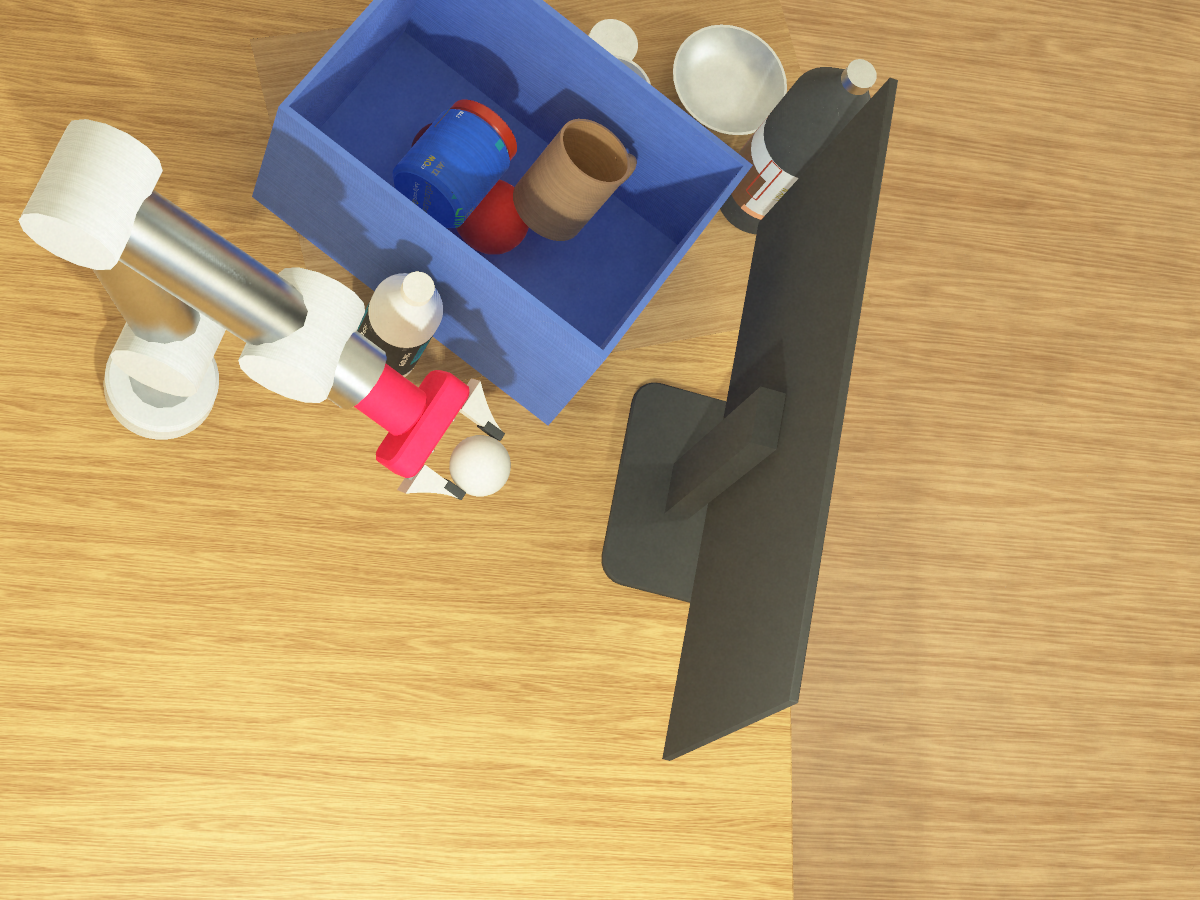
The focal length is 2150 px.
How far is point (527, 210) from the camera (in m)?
2.148
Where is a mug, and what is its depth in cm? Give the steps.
Position in the image: (572, 179)
Edge pixels: (528, 226), (612, 134)
Apparent size = √((612 - 528)² + (226 - 134)²) = 125 px
True size ≈ 12.5 cm
Distance from the camera = focal length × true size / apparent size = 2150 × 12.5 / 125 = 215.0 cm
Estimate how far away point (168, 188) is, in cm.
215.6
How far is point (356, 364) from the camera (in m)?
1.876
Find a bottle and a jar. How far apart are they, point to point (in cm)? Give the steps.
Bottle: pixel (403, 318), depth ≈ 201.8 cm
Jar: pixel (456, 162), depth ≈ 207.8 cm
Difference in the image plane ≈ 16.1 cm
Depth difference = 207.8 - 201.8 = 6.0 cm
Distance = √(difference in the image plane² + depth difference²) = √(16.1² + 6.0²) = 17.2 cm
